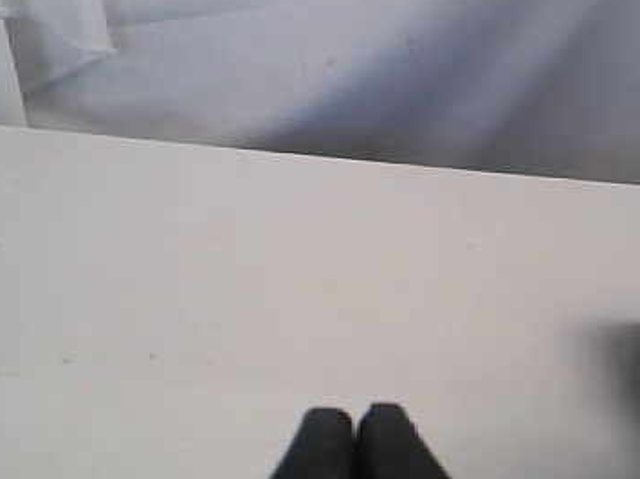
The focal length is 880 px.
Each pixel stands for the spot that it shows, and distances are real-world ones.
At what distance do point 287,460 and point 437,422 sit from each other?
1.096ft

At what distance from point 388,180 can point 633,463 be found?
315mm

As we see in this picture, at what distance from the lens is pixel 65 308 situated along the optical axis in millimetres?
492

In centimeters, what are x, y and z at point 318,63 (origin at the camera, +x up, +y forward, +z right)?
(16.6, 84.6, -0.1)

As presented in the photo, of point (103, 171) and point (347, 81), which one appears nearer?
point (103, 171)

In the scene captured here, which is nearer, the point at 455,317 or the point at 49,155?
the point at 455,317

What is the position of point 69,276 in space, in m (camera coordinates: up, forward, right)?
(-0.022, 0.521, -0.145)

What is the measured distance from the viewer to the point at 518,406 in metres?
0.43

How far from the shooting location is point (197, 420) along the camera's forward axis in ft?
1.36

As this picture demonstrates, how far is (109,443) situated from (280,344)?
10.9 centimetres

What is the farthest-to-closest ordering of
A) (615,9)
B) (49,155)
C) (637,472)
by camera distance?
(615,9), (49,155), (637,472)

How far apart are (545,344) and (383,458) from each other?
1.325ft

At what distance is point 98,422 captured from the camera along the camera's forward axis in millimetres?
410

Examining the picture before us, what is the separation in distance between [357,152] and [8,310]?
1.511ft

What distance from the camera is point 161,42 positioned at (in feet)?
2.81

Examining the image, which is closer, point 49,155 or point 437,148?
point 49,155

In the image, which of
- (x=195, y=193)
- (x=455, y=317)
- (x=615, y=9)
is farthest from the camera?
(x=615, y=9)

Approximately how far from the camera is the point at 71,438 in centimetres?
39.9

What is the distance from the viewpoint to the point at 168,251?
1.818 ft

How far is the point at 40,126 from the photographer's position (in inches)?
35.80

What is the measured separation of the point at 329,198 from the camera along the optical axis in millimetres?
631

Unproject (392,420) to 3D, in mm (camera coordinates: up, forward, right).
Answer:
(-23, 109, 9)

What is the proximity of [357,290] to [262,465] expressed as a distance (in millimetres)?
157
